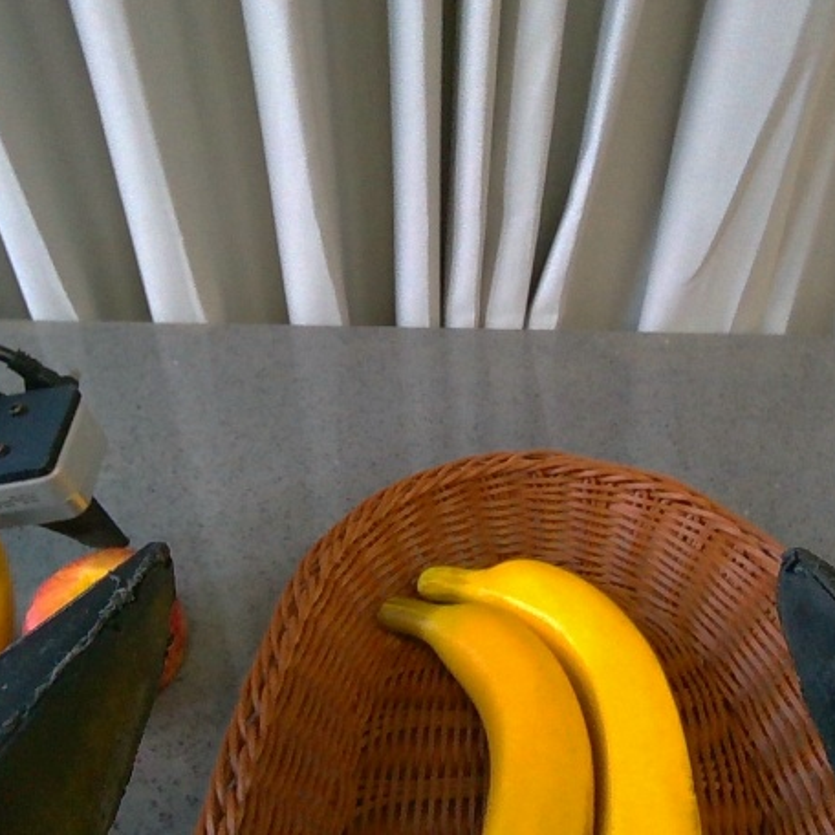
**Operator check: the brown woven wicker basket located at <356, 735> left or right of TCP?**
Left.

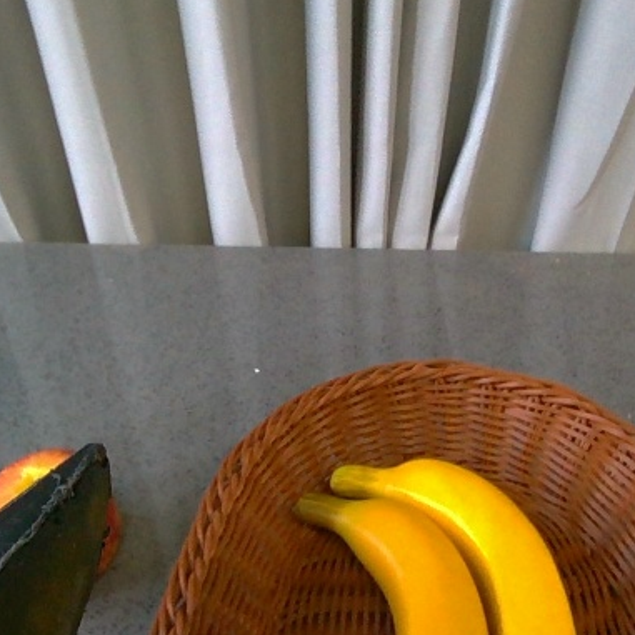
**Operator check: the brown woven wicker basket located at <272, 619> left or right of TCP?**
Left.

